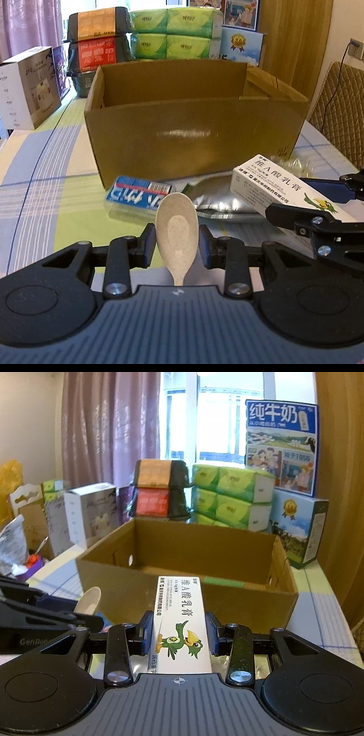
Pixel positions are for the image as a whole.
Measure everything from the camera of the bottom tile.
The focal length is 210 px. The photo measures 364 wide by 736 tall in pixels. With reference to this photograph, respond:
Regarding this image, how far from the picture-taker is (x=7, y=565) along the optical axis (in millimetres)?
866

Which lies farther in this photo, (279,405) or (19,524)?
(19,524)

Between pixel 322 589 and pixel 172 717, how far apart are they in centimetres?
55.4

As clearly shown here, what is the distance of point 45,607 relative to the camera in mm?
171

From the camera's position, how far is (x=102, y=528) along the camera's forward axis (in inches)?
24.54

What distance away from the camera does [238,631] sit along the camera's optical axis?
0.090 m

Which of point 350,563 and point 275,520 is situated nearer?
point 275,520

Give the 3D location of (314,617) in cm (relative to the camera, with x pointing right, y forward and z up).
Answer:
(28.2, 36.6, -13.1)

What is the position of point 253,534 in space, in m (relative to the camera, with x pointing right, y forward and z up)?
(0.150, 0.424, 0.041)

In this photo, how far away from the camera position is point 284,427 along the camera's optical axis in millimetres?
462

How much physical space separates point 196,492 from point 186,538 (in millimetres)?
262

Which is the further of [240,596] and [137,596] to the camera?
[137,596]

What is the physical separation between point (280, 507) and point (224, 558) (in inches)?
9.75

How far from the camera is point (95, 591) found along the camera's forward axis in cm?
20.7

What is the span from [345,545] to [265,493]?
0.434 meters

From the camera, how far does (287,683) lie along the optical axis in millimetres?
48

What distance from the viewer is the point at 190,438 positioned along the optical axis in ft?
4.941
